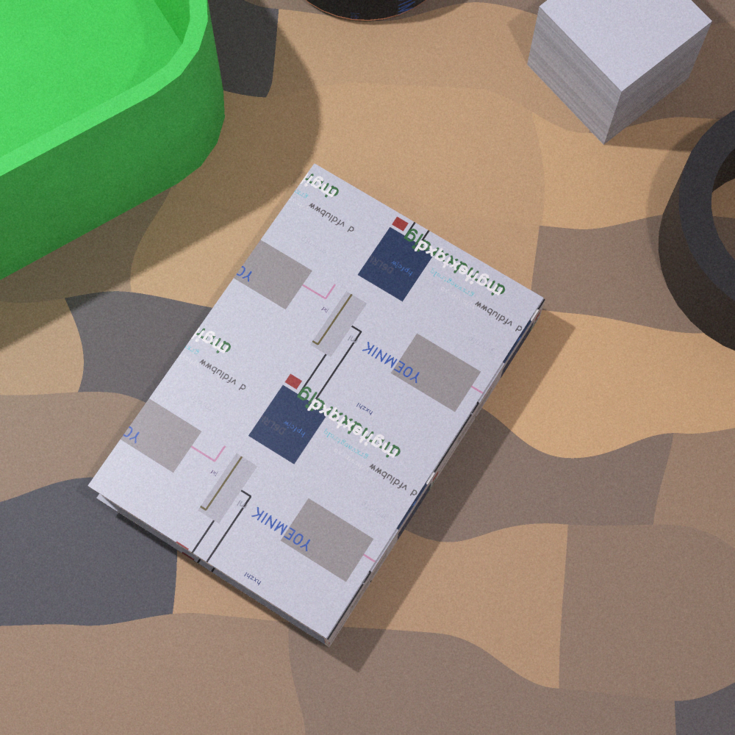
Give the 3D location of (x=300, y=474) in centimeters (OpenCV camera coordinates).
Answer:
(-2.7, 4.4, 66.3)

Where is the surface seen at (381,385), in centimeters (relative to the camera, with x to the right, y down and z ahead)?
(0.6, 0.8, 67.4)

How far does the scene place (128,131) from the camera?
65.8cm

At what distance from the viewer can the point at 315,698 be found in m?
0.659

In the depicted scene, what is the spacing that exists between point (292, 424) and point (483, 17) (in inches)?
8.75

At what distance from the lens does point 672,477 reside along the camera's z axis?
0.688 m

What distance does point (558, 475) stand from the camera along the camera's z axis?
0.688m

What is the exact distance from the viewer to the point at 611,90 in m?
0.691

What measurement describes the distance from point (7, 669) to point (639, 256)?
325mm

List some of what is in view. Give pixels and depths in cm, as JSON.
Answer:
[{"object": "cube", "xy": [615, 56], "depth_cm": 68.8}]

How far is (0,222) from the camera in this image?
66.6 centimetres

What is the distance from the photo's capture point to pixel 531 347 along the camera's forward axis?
2.312 ft

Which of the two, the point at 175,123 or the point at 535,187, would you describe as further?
the point at 535,187

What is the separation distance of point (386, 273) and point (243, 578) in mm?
144

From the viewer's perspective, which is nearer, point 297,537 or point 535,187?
point 297,537

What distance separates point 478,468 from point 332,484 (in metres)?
0.068

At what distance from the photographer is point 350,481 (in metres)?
0.662
